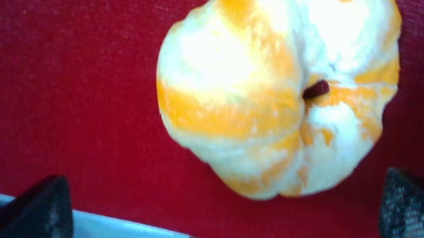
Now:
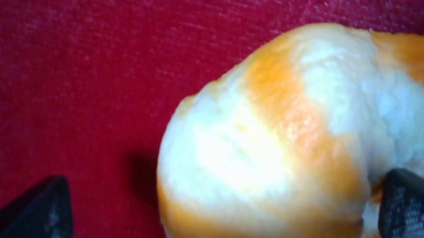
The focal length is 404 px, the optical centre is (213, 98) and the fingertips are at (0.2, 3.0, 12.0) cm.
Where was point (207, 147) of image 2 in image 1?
[192, 48]
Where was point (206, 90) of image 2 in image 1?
[191, 13]
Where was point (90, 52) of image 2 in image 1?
out of view
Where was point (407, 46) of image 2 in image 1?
out of view
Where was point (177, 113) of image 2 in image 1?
[170, 31]
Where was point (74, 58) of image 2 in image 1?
out of view
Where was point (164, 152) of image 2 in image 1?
[161, 56]
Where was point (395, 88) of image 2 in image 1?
[319, 2]
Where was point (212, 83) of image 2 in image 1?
[195, 9]
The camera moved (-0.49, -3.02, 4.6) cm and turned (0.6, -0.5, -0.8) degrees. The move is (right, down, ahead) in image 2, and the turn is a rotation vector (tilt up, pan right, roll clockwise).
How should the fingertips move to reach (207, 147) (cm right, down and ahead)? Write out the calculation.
Same point in image 1: (192, 48)
Lens distortion: small
Corrected for the turn = (192, 48) rotated by (-0.6, 0.5, 0.8) degrees = (196, 52)
Parallax in y = 52 - 147 = -95 px
Pixels from centre = 52 - 98 = -46 px
Depth = (focal length * move down - pixels from centre * move ahead) / parallax = (404 * (-3.02) - (-46) * 4.6) / (-95) = (-1220.08 - (-211.6)) / (-95) = -1008.48 / (-95) = 10.6 cm
Right of the camera = (x - centre x) * depth / focal length = (207 - 213) * 10.6 / 404 = -0.2 cm
Down from the camera = (y - centre y) * depth / focal length = (147 - 98) * 10.6 / 404 = 1.3 cm
From the fingertips = (right, down, depth) - fingertips = (-0.2, 1.3, 10.6) - (0.2, 3.0, 12.0) = (-0.4, -1.7, -1.4) cm
If I closed now, would that point be between the fingertips? no
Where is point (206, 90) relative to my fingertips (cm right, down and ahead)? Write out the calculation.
Same point in image 1: (191, 13)
Lens distortion: small
Corrected for the turn = (191, 13) rotated by (-0.6, 0.5, 0.8) degrees = (196, 17)
Parallax in y = 17 - 90 = -73 px
Pixels from centre = 17 - 98 = -81 px
Depth = (focal length * move down - pixels from centre * move ahead) / parallax = (404 * (-3.02) - (-81) * 4.6) / (-73) = (-1220.08 - (-372.6)) / (-73) = -847.48 / (-73) = 11.6 cm
Right of the camera = (x - centre x) * depth / focal length = (206 - 213) * 11.6 / 404 = -0.2 cm
Down from the camera = (y - centre y) * depth / focal length = (90 - 98) * 11.6 / 404 = -0.2 cm
From the fingertips = (right, down, depth) - fingertips = (-0.2, -0.2, 11.6) - (0.2, 3.0, 12.0) = (-0.4, -3.2, -0.4) cm
If I closed now, would that point be between the fingertips? no
